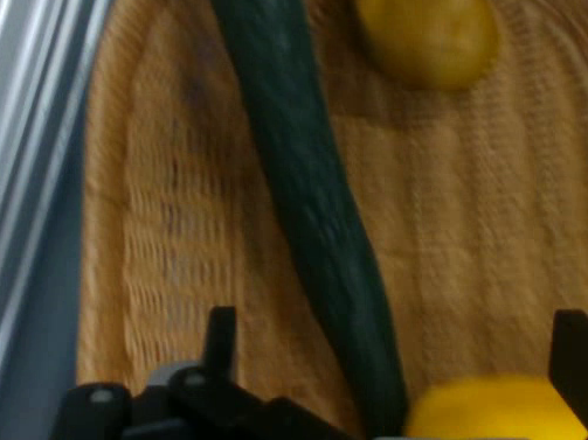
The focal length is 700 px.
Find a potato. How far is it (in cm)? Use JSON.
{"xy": [422, 4], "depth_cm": 29.7}
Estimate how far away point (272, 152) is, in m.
0.283
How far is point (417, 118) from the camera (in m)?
0.335
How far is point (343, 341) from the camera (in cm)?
28.8
